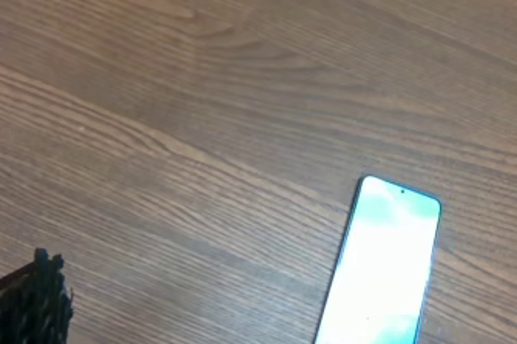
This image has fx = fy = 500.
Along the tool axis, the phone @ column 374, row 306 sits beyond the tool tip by 22 centimetres.
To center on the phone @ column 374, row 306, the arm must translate right.
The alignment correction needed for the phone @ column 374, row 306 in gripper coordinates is 5 centimetres to the right and 24 centimetres down.
